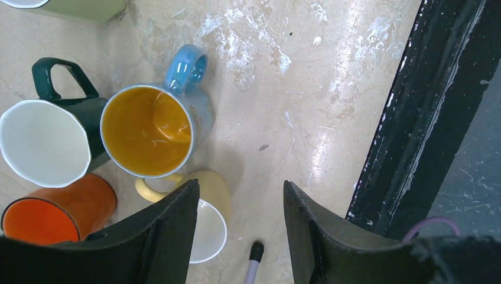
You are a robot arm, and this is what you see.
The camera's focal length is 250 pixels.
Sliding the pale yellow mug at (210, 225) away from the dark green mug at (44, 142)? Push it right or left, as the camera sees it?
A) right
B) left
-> A
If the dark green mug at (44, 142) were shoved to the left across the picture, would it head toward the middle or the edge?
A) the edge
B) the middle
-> A
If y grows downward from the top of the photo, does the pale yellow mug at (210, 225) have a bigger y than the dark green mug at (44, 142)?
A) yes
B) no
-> A
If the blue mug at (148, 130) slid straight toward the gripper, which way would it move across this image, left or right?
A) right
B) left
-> A
